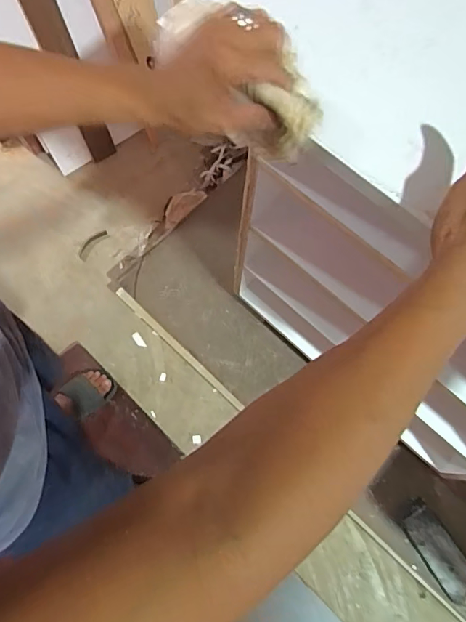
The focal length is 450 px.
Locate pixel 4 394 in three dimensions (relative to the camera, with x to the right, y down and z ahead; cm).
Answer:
(-20.9, 7.7, 40.2)

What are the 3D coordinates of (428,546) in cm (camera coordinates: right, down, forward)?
(50.0, 60.3, 120.4)

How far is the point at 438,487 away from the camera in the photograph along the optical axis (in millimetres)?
1207

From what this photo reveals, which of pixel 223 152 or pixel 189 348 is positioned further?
pixel 223 152

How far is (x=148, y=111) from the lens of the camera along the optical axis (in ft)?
1.228

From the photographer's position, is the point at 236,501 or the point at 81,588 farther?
the point at 236,501

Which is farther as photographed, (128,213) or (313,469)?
(128,213)

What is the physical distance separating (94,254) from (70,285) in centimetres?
13.3

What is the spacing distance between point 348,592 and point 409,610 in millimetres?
163

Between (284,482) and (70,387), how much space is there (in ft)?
3.950

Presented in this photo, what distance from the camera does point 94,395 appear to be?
1311 millimetres

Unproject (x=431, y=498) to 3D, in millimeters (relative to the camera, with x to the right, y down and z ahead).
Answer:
(508, 482, 1203)

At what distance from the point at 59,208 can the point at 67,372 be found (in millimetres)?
612

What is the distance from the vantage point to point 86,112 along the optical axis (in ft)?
1.208

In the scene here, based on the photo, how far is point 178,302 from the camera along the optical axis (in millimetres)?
1361

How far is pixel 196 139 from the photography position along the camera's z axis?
1.635 m

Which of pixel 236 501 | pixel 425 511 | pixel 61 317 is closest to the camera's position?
pixel 236 501

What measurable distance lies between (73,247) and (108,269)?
14.9cm

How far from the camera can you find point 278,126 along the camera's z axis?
0.389 m

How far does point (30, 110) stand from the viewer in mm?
354

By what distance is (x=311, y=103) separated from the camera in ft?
1.254

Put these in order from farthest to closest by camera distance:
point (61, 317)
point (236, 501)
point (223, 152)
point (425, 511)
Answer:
point (223, 152) > point (61, 317) > point (425, 511) > point (236, 501)

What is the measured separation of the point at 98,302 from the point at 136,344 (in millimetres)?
197
